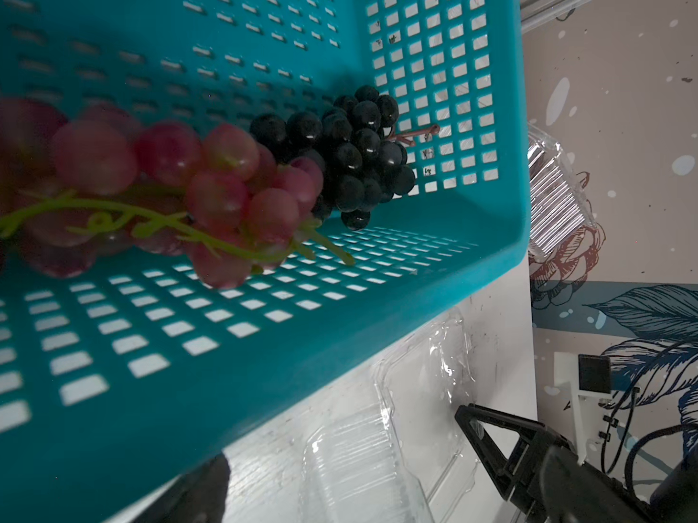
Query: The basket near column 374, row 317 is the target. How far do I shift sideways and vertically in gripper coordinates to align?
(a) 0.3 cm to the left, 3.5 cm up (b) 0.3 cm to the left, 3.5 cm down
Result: (a)
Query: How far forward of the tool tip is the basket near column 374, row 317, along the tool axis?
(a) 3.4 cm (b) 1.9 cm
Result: (b)
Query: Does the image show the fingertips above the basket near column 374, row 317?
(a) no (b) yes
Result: (a)
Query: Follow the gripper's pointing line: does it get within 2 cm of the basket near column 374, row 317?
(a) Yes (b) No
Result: (b)
